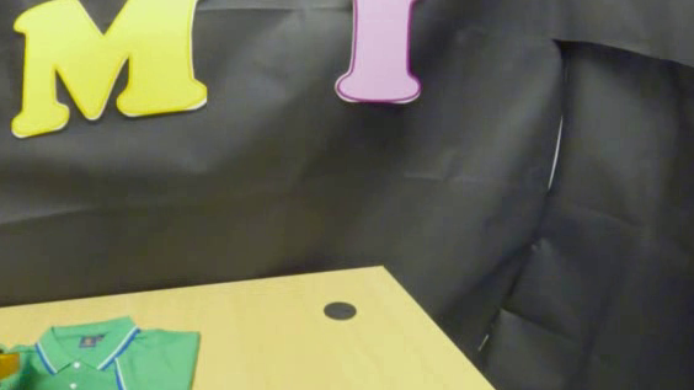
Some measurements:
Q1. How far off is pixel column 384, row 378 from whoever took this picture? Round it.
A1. Roughly 18 in.

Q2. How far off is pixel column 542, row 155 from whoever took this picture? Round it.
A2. Roughly 31 in.

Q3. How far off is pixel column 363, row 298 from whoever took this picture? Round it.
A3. Roughly 26 in.

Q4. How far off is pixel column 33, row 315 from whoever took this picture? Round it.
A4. Roughly 21 in.

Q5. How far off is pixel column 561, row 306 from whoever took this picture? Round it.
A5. Roughly 29 in.

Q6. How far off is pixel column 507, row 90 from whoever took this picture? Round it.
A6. Roughly 30 in.

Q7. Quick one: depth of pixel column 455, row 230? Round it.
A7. Roughly 32 in.

